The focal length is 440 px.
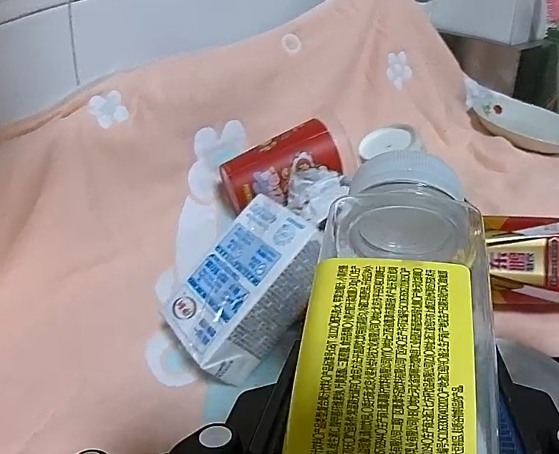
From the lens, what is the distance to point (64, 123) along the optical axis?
0.35 metres

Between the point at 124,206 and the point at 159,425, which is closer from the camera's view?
the point at 159,425

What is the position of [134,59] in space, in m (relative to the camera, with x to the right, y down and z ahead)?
(-0.151, -0.161, 0.399)

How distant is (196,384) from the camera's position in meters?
0.28

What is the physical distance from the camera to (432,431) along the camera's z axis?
7.0 cm

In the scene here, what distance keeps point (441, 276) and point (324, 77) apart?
1.492 feet

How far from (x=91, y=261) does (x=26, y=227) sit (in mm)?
68

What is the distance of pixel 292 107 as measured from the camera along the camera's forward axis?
0.50 metres

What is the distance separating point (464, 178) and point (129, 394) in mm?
408

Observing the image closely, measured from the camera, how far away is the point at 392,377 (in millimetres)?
79

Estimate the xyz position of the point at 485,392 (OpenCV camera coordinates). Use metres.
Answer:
(0.039, 0.033, 0.075)

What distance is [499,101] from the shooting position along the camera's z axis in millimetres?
649

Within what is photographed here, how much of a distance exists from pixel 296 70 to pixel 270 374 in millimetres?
358

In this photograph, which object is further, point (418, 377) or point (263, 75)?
point (263, 75)

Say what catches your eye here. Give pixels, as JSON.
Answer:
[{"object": "clear bottle", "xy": [392, 387]}]

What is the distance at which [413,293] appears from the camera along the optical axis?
91 mm

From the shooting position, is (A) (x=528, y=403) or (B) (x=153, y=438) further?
(B) (x=153, y=438)

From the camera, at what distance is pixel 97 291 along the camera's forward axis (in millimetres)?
351
